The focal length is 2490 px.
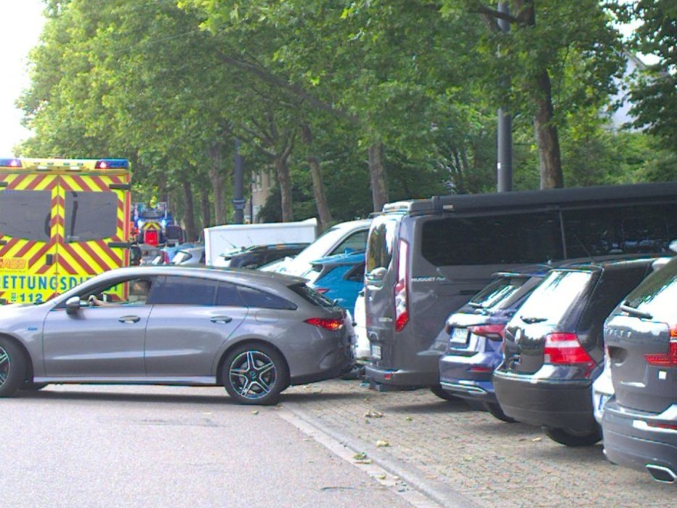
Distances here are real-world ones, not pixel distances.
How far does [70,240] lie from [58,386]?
9.17m

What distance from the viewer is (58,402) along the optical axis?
25360 mm

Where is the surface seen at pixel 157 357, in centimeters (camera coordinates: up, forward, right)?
(-108, 2618, -191)

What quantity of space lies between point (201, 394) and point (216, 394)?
0.17 m

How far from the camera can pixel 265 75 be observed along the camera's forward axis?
72.0 meters

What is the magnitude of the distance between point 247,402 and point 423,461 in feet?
25.8

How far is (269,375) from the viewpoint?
2618 centimetres

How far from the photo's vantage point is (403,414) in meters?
23.5

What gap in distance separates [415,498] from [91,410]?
8.72 m

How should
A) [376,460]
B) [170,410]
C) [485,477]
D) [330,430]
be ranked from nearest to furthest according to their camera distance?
[485,477]
[376,460]
[330,430]
[170,410]

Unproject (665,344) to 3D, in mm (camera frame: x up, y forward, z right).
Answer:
(-454, 12597, 1651)

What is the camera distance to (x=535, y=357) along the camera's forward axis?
18252 millimetres

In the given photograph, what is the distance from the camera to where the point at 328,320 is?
26.0m

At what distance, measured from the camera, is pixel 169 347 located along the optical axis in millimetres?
26214

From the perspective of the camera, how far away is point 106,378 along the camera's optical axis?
26.2 metres

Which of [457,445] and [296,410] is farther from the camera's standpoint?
[296,410]

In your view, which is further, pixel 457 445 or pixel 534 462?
pixel 457 445

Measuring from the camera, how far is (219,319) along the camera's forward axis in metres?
26.2

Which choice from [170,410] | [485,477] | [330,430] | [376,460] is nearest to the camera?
[485,477]

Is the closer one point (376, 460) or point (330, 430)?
point (376, 460)

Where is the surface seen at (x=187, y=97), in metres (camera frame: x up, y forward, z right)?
(4.38, 70.19, -4.25)

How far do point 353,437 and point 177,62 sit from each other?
4499 centimetres

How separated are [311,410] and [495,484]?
8790 millimetres
